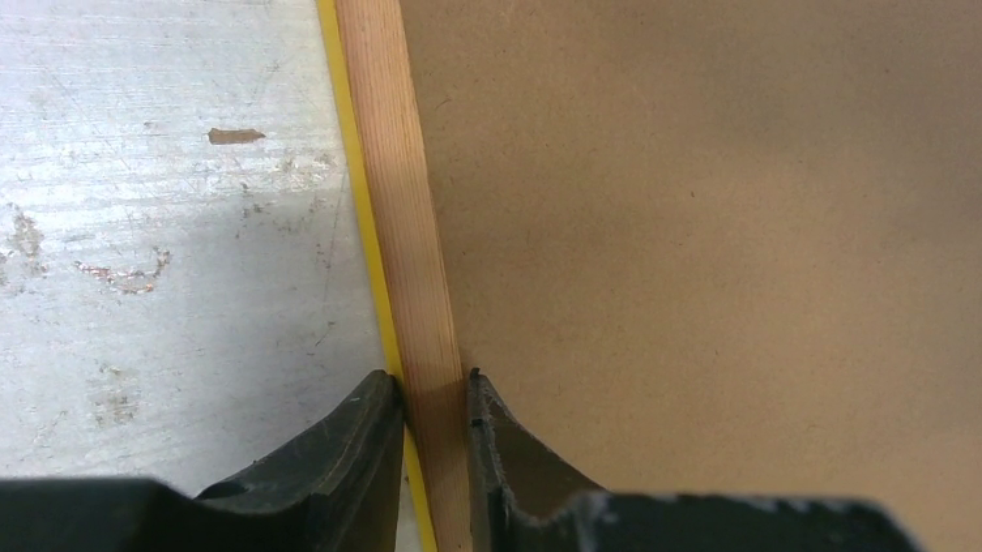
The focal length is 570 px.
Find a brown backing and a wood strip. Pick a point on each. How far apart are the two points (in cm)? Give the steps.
Brown backing: pixel (717, 163), depth ≈ 17.3 cm
Wood strip: pixel (371, 29), depth ≈ 12.9 cm
Difference in the image plane ≈ 10.2 cm
Depth difference = 17.3 − 12.9 = 4.4 cm
Distance = √(difference in the image plane² + depth difference²) = √(10.2² + 4.4²) = 11.1 cm
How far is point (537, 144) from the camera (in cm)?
15.3
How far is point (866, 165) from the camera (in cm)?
19.2
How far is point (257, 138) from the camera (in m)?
0.14
